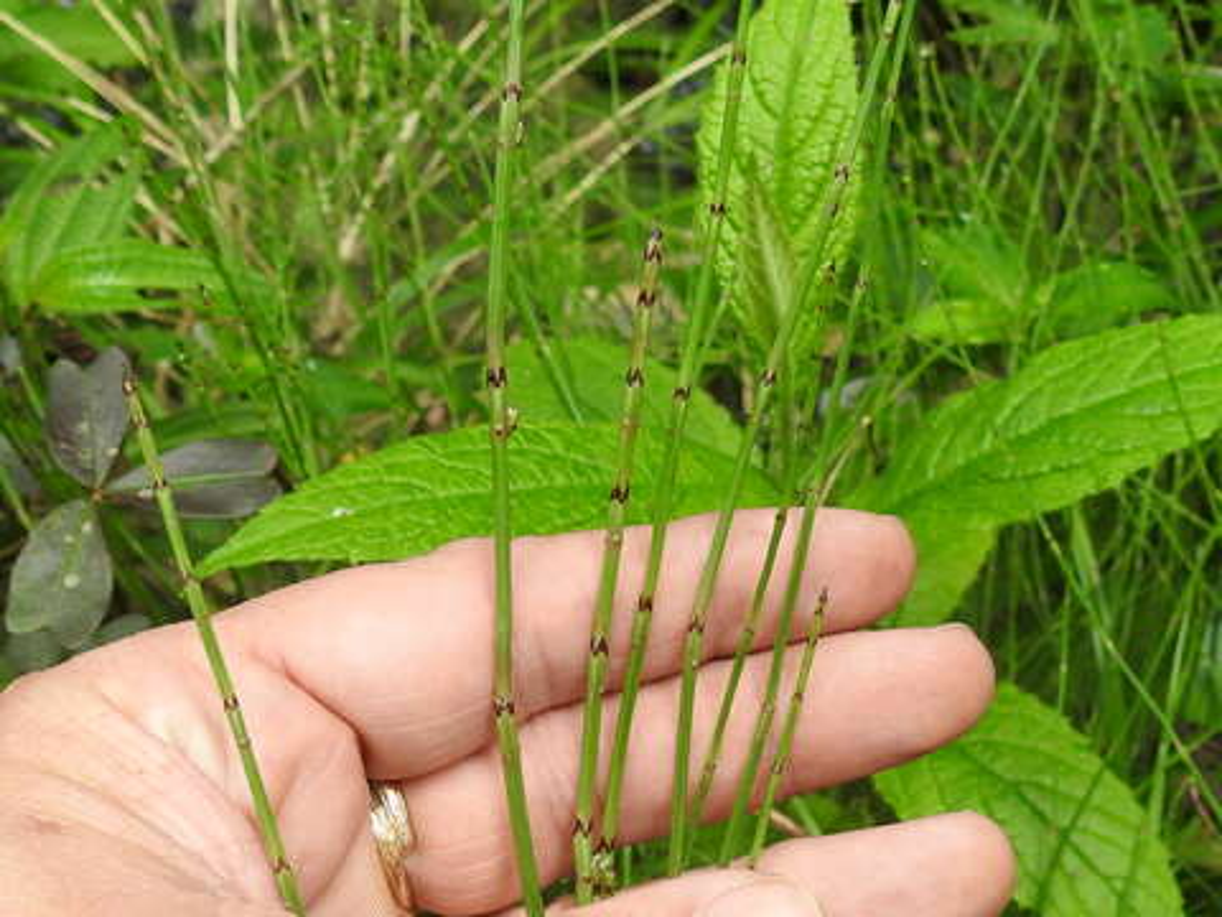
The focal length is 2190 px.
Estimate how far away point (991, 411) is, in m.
0.306
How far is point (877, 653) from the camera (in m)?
0.316
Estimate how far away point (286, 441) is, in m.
0.343
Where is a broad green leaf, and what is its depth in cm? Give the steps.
Location: (462, 495)
Edge pixels: (202, 566), (757, 475)
Span in the image = √((757 − 202)² + (566 − 475)²) = 562 px
True span ≈ 7.5 cm
Distance = focal length × true span / span in the image = 2190 × 7.5 / 562 = 29.2 cm
